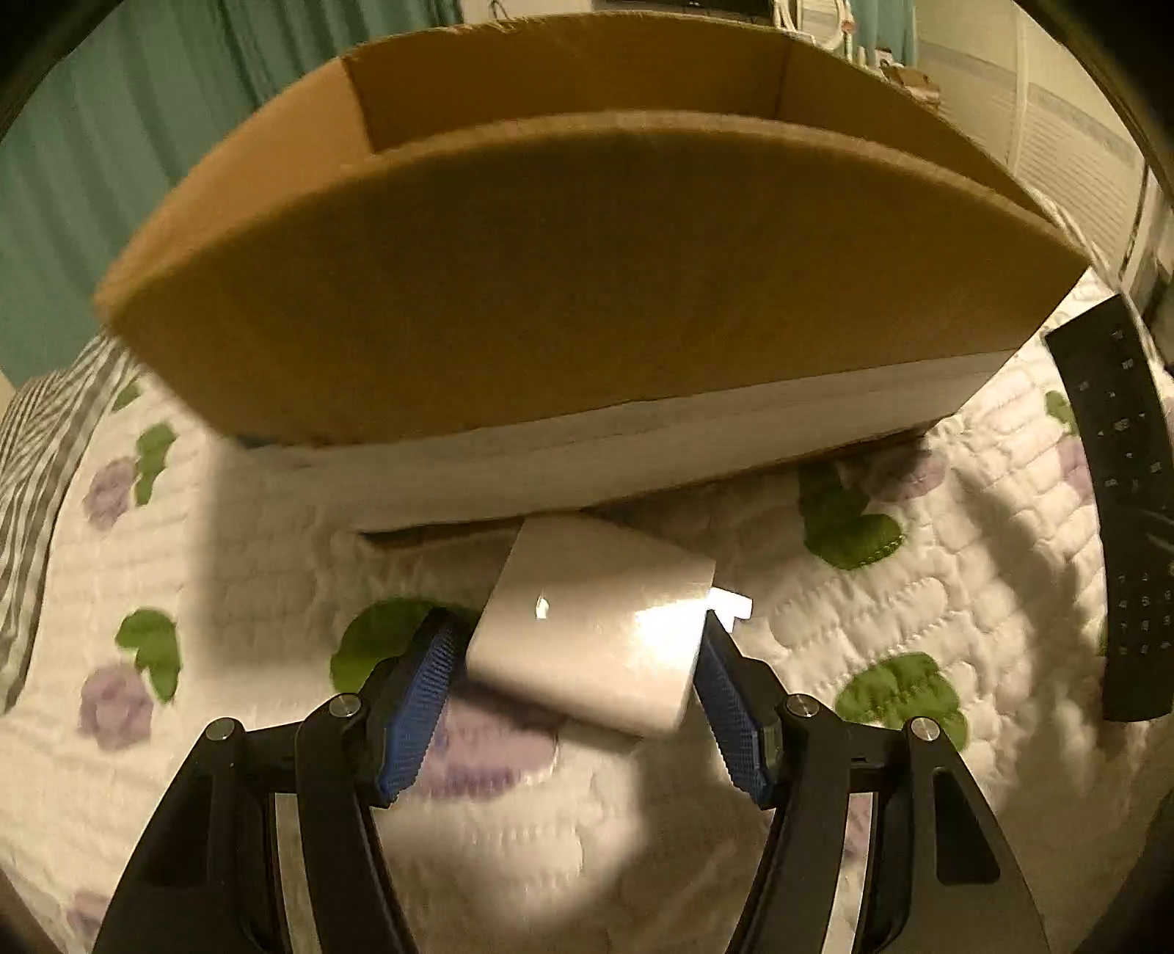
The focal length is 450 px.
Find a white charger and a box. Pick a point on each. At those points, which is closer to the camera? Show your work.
White charger: at (595, 628), depth ≈ 9.9 cm
Box: at (588, 294), depth ≈ 5.1 cm
Depths: 5.1 < 9.9
Closer: box
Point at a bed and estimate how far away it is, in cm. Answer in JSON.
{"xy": [918, 588], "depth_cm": 10.9}
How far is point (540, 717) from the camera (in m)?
0.11
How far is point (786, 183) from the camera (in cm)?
3.8
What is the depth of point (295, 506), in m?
0.14
